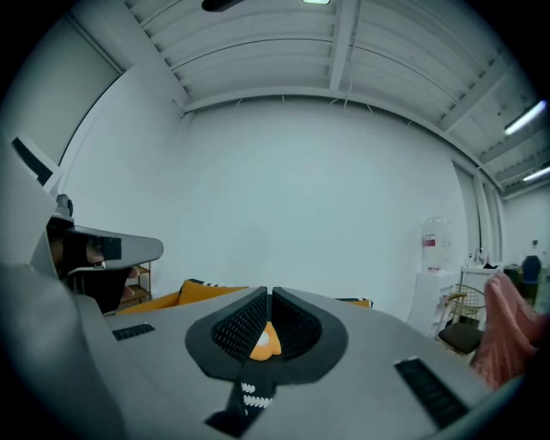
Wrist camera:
Input: What is the distance between the camera and the spot at (342,252)? A rough figure will do.
Output: Around 685 mm
Input: Not the pixel distance, the real one: how far is the spot at (371,241) from the spot at (203,210)? A rough figure will do.
Output: Around 1075 mm
Input: I'd like the distance from the camera to the spot at (304,240). A rough figure will do.
Output: Around 710 mm
